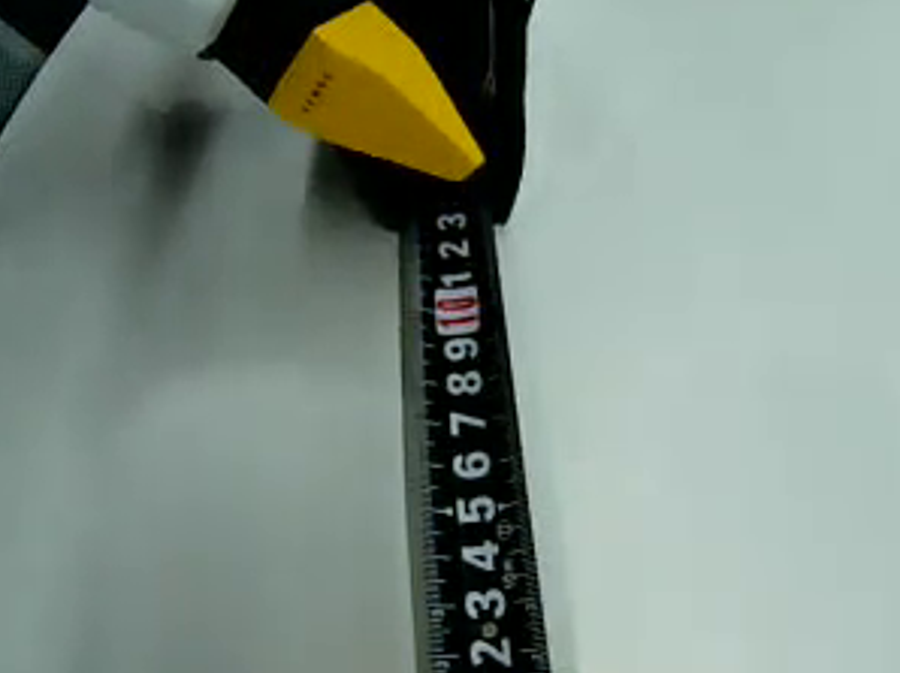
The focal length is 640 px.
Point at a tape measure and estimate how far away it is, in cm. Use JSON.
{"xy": [487, 659], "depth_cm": 11.2}
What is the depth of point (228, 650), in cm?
12.6
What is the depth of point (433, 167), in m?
0.135
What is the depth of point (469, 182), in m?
0.164
